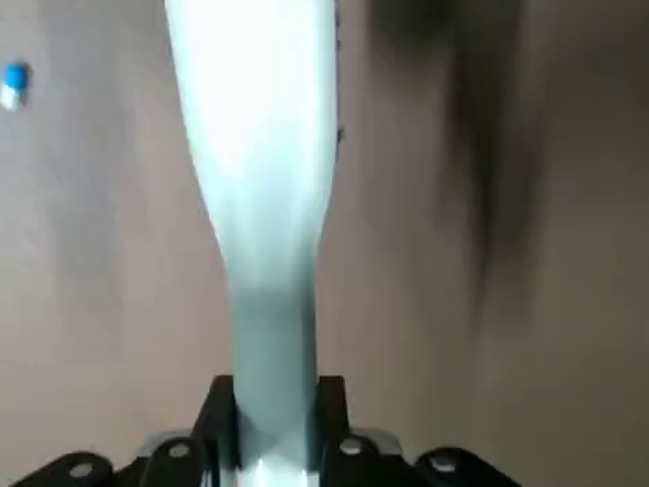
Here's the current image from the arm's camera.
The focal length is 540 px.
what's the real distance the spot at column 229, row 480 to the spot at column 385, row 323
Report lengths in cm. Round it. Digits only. 17
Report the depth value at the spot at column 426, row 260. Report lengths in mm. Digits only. 280
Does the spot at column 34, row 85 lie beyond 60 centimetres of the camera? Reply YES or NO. NO
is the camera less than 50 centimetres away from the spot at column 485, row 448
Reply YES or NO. YES
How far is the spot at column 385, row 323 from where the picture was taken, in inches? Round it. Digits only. 12
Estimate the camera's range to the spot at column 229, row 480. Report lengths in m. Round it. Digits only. 0.14
